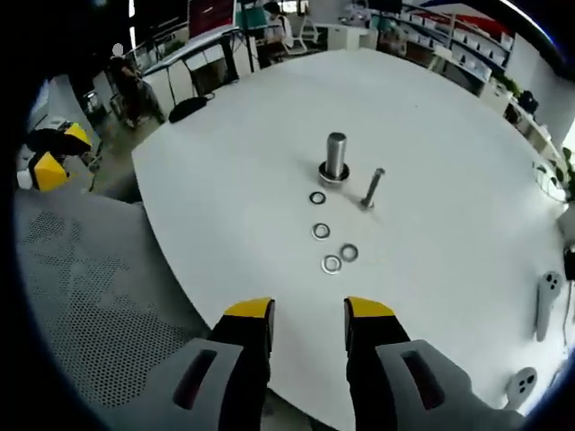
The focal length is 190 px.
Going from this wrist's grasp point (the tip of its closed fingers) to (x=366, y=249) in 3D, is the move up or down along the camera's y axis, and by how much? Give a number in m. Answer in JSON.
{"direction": "up", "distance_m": 0.021}

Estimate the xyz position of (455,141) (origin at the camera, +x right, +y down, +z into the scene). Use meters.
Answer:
(0.318, -0.152, 0.270)

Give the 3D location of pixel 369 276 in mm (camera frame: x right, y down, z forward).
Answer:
(67, 58, 169)

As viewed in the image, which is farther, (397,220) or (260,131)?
(260,131)

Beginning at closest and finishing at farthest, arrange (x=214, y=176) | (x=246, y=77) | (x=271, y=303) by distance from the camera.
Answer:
(x=271, y=303), (x=214, y=176), (x=246, y=77)

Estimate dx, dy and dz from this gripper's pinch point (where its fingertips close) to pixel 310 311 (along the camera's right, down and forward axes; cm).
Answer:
(-0.2, 3.1, 3.0)

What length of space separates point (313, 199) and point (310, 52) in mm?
3461

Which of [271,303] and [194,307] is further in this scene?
[194,307]

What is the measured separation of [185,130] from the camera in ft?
1.083

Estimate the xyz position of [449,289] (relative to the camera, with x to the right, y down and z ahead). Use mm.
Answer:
(164, 81, 150)

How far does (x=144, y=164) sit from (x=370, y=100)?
50.6 centimetres

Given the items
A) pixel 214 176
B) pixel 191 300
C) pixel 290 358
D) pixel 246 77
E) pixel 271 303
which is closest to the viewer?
pixel 271 303

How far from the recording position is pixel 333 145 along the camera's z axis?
6.82 inches

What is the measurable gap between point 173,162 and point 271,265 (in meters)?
0.265

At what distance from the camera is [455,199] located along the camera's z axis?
8.05 inches

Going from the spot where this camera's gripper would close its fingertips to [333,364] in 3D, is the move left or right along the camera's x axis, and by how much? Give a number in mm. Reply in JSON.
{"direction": "right", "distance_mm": 19}

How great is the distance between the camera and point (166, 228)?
21.0 cm

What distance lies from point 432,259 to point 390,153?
16.1 centimetres

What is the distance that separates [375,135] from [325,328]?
0.280 m

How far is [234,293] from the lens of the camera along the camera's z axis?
0.553 ft

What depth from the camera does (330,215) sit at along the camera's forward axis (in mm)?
205

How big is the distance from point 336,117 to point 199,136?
0.853 feet

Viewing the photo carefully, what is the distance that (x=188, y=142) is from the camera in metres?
0.303

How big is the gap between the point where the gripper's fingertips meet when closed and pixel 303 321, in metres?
0.049

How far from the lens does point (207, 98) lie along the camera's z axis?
383 millimetres

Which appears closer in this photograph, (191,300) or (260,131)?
(191,300)

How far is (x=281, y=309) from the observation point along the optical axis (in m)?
0.160
